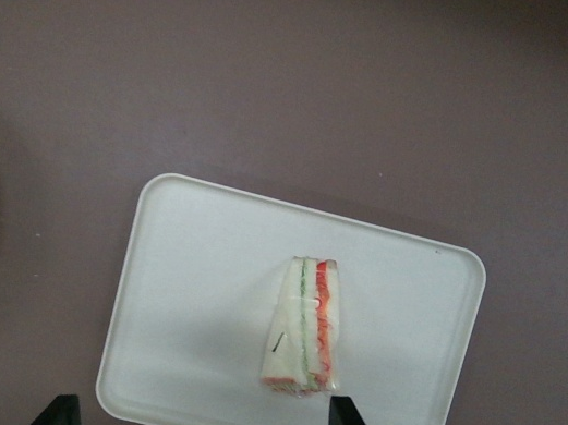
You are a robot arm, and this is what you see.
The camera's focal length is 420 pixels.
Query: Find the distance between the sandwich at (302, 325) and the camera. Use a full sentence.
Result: The camera sees the sandwich at (302, 325) at a depth of 403 mm.
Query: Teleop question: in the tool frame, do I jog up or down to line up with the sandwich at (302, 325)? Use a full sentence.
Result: To aim directly at the sandwich at (302, 325), the end effector must shift, in its own frame, down.
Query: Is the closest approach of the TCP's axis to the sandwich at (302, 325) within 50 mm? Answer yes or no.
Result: no
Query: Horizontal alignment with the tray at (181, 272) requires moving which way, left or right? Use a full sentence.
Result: From the hand's current position, the tray at (181, 272) is to the left.
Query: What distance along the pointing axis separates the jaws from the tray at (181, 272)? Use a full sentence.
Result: Along where the gripper points, the separation between its tips and the tray at (181, 272) is 287 mm.
